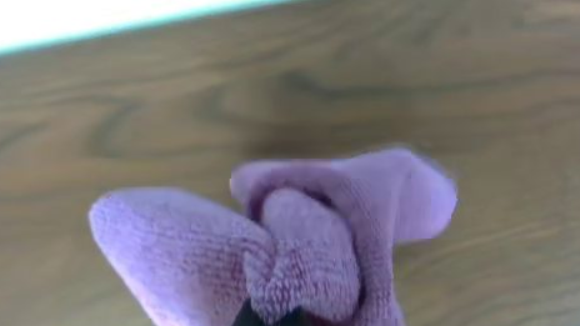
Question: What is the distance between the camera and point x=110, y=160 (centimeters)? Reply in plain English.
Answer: The camera sees point x=110, y=160 at a depth of 31.3 cm.

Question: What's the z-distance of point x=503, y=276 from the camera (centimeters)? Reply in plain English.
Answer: Point x=503, y=276 is at a depth of 31.2 cm.

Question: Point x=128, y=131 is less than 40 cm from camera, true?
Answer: Yes.

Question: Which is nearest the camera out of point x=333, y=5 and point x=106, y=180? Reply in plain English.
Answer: Of point x=333, y=5 and point x=106, y=180, nearest the camera position is point x=106, y=180.

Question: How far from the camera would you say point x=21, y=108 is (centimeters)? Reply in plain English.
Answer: In this image, the depth of point x=21, y=108 is roughly 31.9 cm.

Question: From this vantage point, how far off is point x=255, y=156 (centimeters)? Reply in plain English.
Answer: From the viewpoint of this photo, point x=255, y=156 is 32.2 cm away.

